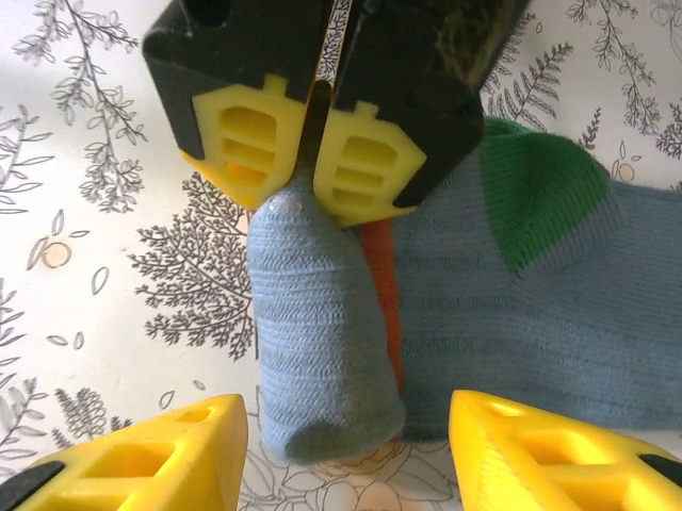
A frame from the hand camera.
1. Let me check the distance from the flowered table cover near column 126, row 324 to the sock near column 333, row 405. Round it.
3 inches
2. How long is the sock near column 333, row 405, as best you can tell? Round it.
3 inches
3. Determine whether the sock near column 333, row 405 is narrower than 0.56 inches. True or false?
false
